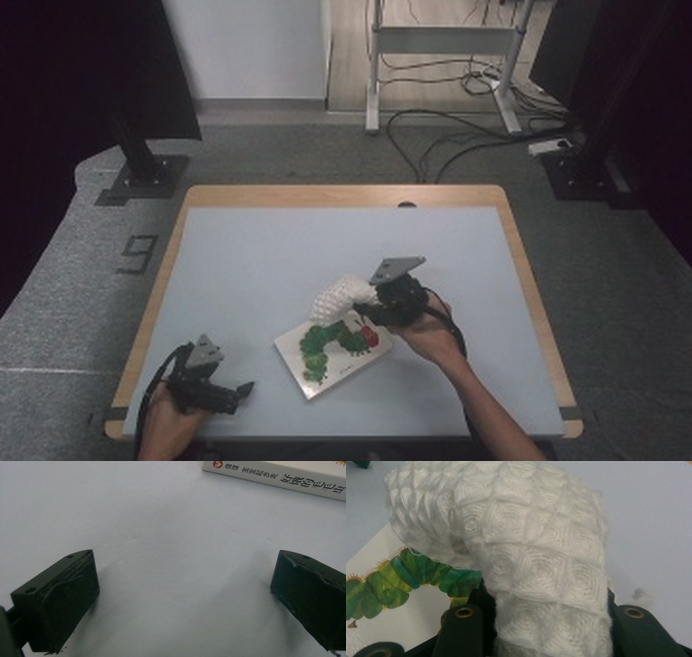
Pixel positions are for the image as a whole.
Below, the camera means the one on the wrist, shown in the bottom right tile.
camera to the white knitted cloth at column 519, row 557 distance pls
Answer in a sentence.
The white knitted cloth at column 519, row 557 sits about 6.7 cm away.
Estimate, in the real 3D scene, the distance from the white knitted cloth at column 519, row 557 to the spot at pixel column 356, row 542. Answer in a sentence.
I'd say 21.6 cm.
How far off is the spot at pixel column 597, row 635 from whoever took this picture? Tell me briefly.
Somewhere near 6.5 cm.
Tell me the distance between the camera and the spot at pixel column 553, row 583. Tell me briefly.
Roughly 6.5 cm.
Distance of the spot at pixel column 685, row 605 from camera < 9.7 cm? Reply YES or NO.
NO
